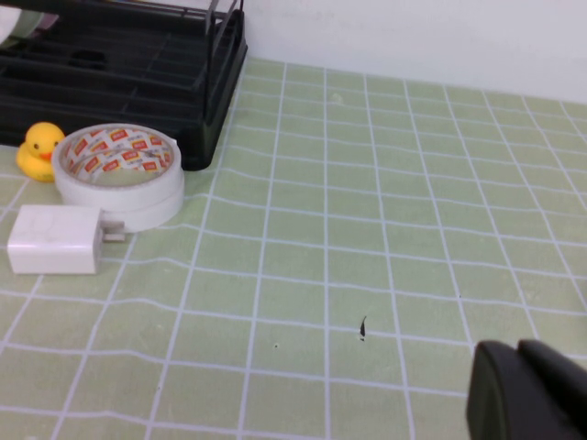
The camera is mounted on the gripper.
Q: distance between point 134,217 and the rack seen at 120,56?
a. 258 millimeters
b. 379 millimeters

a. 258 millimeters

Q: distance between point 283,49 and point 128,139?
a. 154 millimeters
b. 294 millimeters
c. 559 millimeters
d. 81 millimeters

b. 294 millimeters

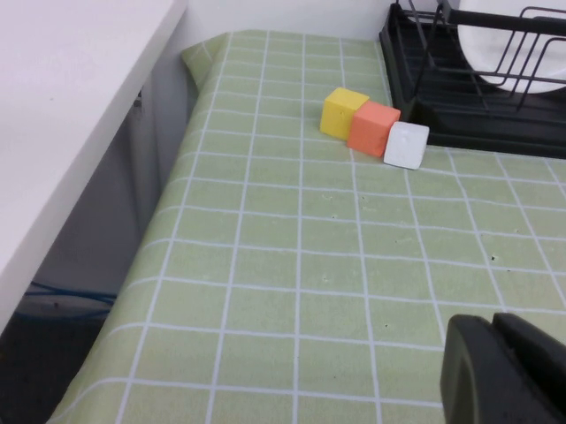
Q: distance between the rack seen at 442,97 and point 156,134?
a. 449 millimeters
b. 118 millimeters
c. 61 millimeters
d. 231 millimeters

a. 449 millimeters

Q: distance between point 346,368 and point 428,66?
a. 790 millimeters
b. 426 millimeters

b. 426 millimeters

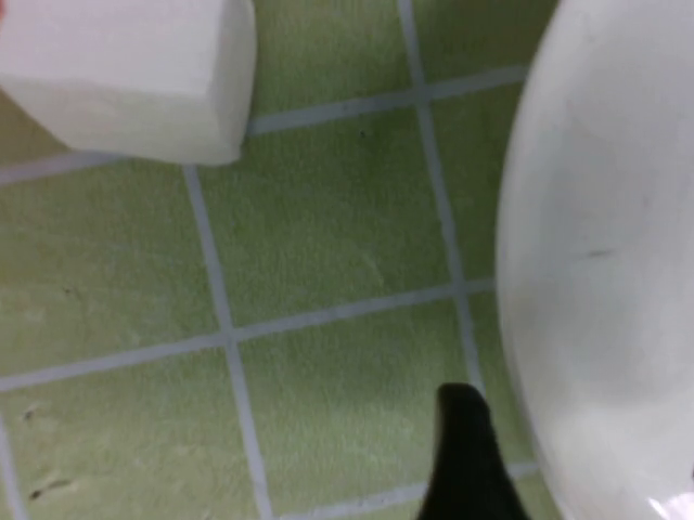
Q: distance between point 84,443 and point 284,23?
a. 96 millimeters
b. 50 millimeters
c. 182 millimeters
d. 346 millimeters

a. 96 millimeters

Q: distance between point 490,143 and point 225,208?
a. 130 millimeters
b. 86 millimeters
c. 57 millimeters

c. 57 millimeters

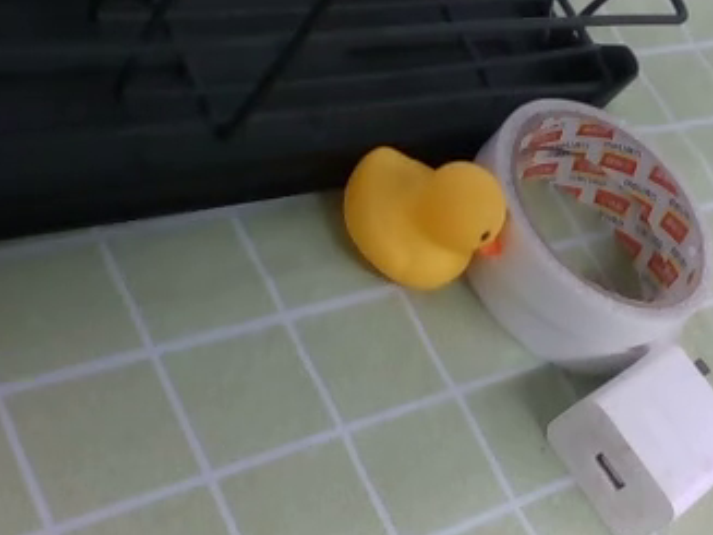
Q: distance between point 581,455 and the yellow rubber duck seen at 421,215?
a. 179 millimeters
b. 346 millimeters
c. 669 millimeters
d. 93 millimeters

d. 93 millimeters

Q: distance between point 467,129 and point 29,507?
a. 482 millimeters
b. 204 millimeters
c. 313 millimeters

b. 204 millimeters

